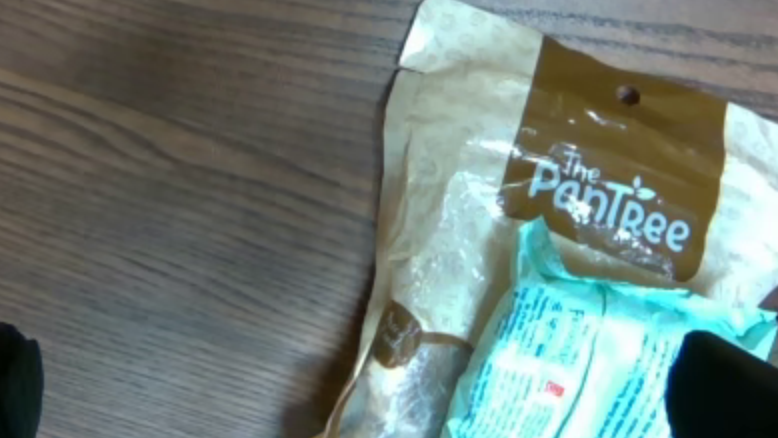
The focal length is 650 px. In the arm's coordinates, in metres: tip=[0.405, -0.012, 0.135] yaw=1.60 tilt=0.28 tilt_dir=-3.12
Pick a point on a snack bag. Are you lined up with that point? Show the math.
Snack bag: at (671, 185)
Going straight down, the gripper lands at: (339, 160)
Error right in the picture: about 0.107 m
Error up in the picture: about -0.002 m
Picture right, in the arm's axes = (cos(yaw), sin(yaw)) = (cos(1.60), sin(1.60)) = (-0.029, 1.000)
Picture up, in the arm's axes = (-sin(yaw), cos(yaw)) = (-1.000, -0.029)
Move = error right * picture right + error up * picture up = 0.107 * (-0.029, 1.000) + (-0.002) * (-1.000, -0.029) = (-0.001, 0.107) m
New position = tip + move = (0.405, -0.012) + (-0.001, 0.107) = (0.404, 0.095) m
Distance to move = sqrt((-0.001)^2 + 0.107^2) = 0.107 m
Lined up (within 0.02 m)? 0.107 >= 0.02, so no
